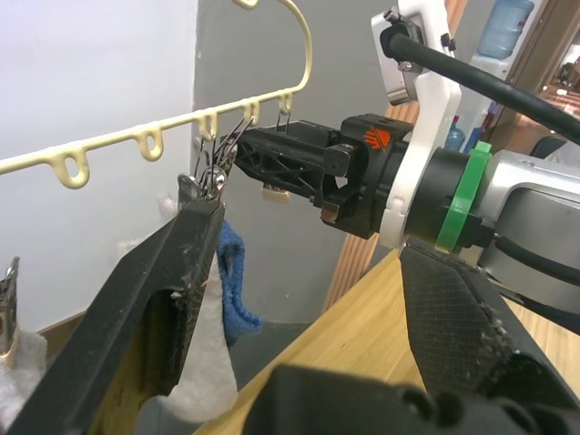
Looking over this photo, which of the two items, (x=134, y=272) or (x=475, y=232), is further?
(x=475, y=232)

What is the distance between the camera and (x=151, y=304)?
0.202ft

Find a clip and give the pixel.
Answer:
[210, 172]

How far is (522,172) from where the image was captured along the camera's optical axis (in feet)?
0.46

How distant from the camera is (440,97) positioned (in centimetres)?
15.1

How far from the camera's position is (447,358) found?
7.4 centimetres

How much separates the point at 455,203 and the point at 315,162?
0.202 feet

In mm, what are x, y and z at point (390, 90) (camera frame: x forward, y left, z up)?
(169, -47, 60)

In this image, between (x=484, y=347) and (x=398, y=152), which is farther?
(x=398, y=152)

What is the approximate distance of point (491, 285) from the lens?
0.07 metres

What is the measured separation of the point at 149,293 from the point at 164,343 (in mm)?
12

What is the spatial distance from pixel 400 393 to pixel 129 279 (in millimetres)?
48

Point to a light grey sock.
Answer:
(204, 364)

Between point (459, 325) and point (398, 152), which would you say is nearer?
point (459, 325)

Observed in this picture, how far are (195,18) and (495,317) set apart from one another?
3.254 feet

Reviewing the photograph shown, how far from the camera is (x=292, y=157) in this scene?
16.7cm

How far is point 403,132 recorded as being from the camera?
16.0 centimetres

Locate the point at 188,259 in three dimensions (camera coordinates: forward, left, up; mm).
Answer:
(69, 19, -8)

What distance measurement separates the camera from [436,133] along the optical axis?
0.15 m
